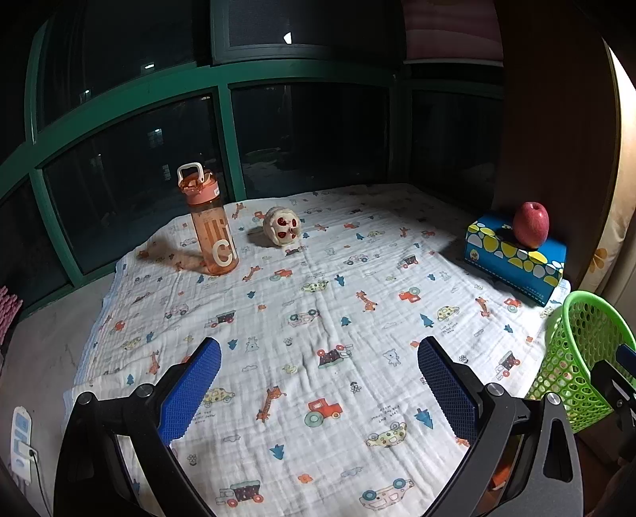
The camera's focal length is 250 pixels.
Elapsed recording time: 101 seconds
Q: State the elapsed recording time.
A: 101 seconds
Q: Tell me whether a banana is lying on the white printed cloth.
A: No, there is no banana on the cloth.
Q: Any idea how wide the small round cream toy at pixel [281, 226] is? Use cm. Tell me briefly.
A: Somewhere near 9.3 cm.
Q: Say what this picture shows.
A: A gripper with two dark jaws faces a white cloth printed with vehicles and animals, with a bottle, a small round cream object, a blue box with a red apple-like fruit on top, and a green basket at the side, in front of dark windows.
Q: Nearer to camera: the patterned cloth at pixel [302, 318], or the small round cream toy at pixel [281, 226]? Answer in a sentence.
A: Pretty sure it's the patterned cloth.
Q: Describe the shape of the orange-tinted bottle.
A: The bottle is tall and roughly cylindrical, with a looped handle on its lid.
